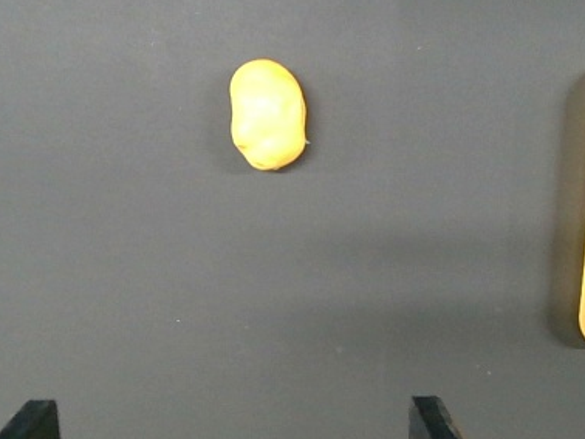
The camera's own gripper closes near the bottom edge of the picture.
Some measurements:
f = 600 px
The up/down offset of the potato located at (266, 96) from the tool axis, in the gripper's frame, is 12.8cm up.
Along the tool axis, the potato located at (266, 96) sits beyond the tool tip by 35.3cm.
